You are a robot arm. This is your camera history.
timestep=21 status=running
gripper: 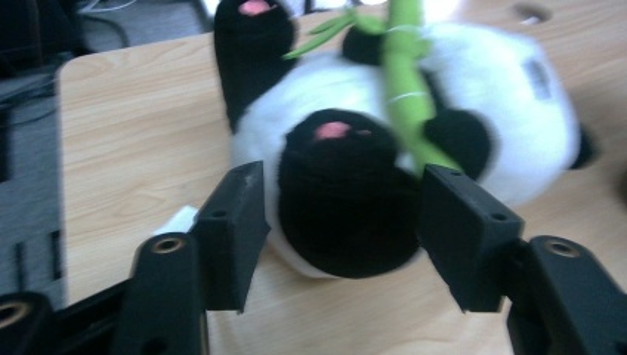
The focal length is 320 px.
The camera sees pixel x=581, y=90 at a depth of 13.1 inches.
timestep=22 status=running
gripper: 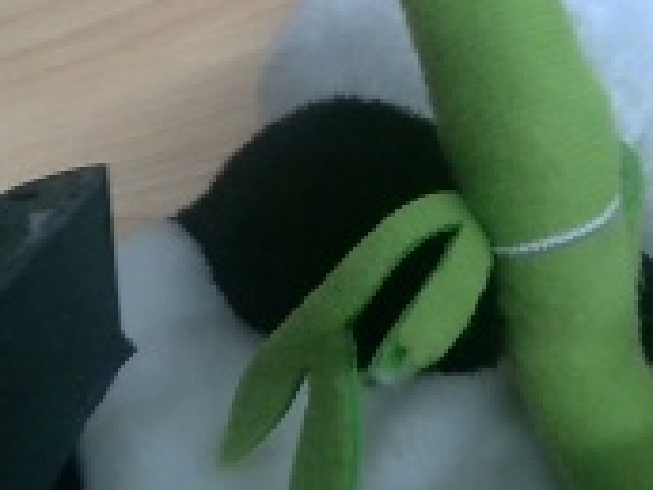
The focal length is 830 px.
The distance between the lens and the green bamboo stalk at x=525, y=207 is 3.3 inches.
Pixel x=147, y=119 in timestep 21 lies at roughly 10.9 inches from the camera.
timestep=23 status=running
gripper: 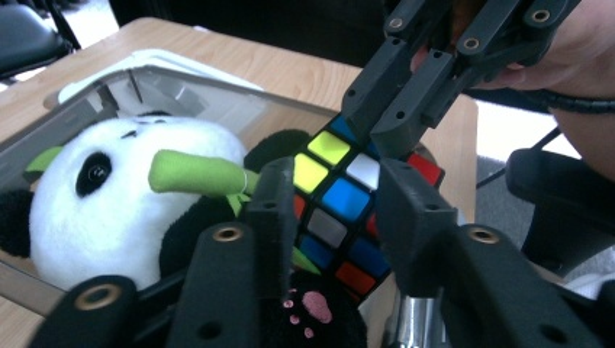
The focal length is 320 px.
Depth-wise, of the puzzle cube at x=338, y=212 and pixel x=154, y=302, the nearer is pixel x=154, y=302.
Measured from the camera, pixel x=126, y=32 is 21.1 inches away.
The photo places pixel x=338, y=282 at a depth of 6.4 inches.
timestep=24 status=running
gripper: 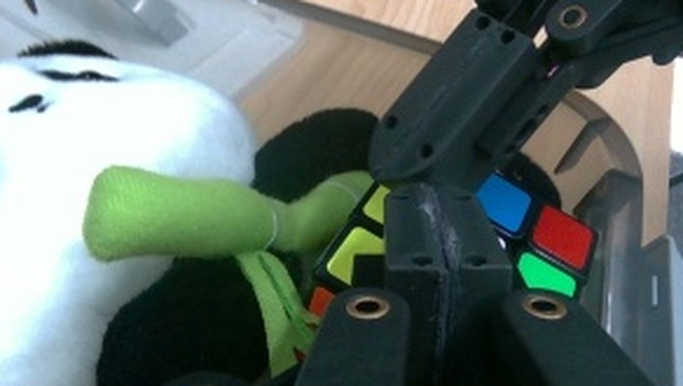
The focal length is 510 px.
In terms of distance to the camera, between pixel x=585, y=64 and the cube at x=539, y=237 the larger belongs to the cube at x=539, y=237.
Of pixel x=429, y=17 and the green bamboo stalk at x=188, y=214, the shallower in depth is the green bamboo stalk at x=188, y=214.
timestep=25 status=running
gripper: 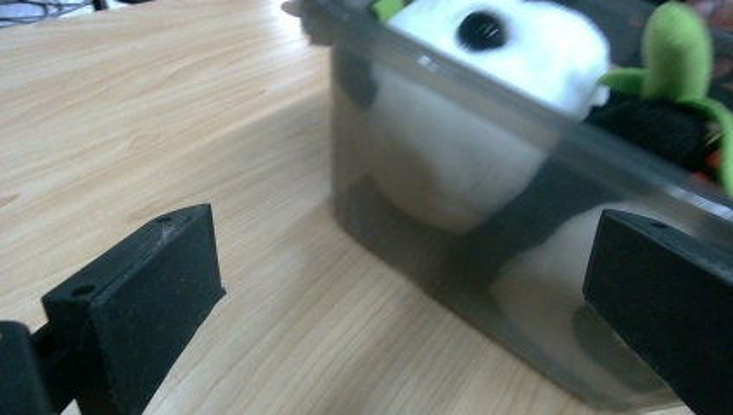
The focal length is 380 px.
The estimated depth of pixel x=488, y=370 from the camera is 7.3 inches.
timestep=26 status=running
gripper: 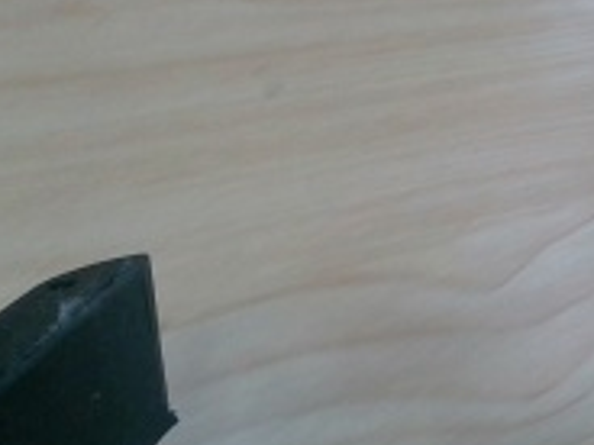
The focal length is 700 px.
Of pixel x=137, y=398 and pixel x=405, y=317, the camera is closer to pixel x=137, y=398.
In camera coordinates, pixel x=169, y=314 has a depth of 5.5 inches.
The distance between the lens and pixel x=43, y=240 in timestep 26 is 6.0 inches.
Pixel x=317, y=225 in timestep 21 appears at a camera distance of 5.8 inches.
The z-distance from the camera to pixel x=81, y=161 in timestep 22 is 8.7 inches.
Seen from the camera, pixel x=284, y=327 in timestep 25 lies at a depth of 7.3 inches.
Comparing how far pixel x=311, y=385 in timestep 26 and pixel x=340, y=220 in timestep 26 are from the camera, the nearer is pixel x=311, y=385 in timestep 26.
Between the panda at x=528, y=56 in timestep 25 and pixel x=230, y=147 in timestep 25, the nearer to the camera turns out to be the panda at x=528, y=56 in timestep 25.
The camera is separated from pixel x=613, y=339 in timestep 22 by 3.6 inches.
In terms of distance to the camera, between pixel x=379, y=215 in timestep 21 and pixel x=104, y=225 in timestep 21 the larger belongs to pixel x=104, y=225 in timestep 21.
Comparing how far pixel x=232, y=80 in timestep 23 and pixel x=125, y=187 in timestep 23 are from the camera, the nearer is pixel x=125, y=187 in timestep 23.
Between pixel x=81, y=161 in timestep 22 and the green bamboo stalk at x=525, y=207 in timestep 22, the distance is 6.4 inches.
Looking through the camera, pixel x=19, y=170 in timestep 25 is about 8.7 inches away.
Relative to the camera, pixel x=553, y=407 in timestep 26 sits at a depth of 4.8 inches.
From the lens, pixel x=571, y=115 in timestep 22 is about 3.3 inches away.
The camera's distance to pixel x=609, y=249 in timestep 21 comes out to 9.0 inches.
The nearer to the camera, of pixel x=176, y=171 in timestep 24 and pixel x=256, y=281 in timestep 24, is pixel x=256, y=281 in timestep 24.
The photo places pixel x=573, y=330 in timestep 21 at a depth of 2.0 inches.
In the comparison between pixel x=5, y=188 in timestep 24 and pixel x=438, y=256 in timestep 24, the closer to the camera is pixel x=438, y=256 in timestep 24.
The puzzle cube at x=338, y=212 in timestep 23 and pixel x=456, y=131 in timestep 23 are 12.6 inches apart.
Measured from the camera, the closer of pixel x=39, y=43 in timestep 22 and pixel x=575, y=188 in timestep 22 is pixel x=575, y=188 in timestep 22.
